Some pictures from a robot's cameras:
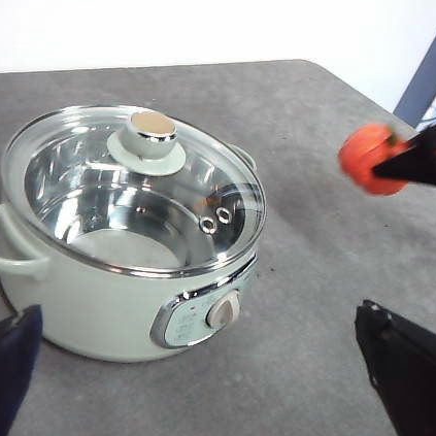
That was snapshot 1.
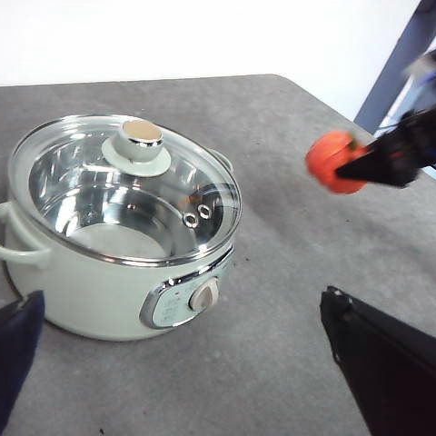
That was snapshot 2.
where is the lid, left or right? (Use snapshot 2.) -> left
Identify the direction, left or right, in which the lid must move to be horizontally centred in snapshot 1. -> right
